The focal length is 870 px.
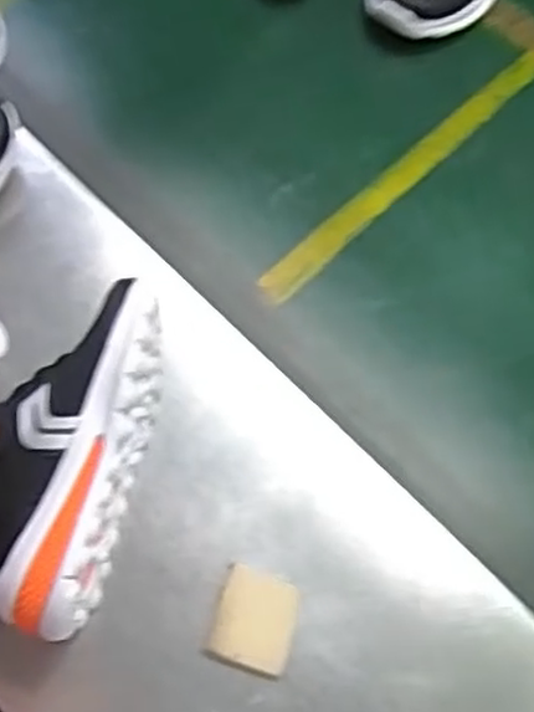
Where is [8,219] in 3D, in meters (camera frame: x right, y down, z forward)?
(-0.193, -0.102, 0.626)

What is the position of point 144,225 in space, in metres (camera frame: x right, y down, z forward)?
(-0.096, -0.101, 0.667)

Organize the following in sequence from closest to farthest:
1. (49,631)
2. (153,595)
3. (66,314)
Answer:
(49,631) < (153,595) < (66,314)

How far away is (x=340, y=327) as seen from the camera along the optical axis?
648 mm

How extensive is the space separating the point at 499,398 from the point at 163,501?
0.843 ft

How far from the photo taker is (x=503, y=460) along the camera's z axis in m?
0.627

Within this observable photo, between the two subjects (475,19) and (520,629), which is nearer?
(520,629)

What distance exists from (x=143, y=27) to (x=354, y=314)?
32.2cm

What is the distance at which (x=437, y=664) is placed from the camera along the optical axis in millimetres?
520

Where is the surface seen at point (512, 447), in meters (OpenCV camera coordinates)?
(0.169, 0.065, 0.631)

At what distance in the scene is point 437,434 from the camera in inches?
24.87

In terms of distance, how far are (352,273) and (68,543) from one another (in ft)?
1.028

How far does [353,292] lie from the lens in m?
0.656

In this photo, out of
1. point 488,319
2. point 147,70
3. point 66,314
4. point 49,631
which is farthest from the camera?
point 147,70

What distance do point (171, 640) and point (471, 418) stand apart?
26.7 cm

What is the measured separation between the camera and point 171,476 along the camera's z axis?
1.819ft

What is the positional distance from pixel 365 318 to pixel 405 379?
5.3cm

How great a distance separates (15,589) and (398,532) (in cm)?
23.9

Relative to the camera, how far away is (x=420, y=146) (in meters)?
0.716

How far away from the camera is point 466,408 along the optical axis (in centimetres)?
63.8

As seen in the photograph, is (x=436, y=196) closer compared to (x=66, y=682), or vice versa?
(x=66, y=682)

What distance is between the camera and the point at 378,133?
28.26 inches

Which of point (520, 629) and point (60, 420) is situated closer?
point (60, 420)
